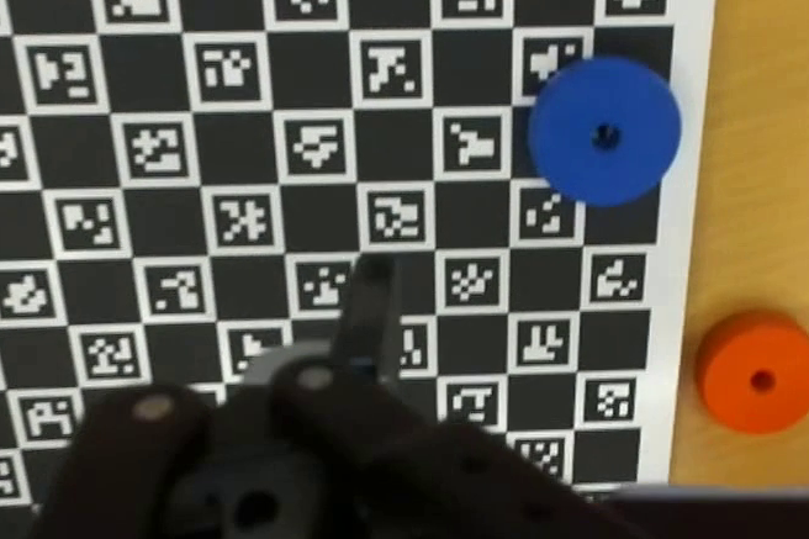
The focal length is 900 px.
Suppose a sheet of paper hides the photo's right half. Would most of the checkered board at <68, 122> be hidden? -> No.
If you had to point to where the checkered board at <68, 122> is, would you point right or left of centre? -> Left.
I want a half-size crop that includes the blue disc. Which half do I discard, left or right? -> Left.
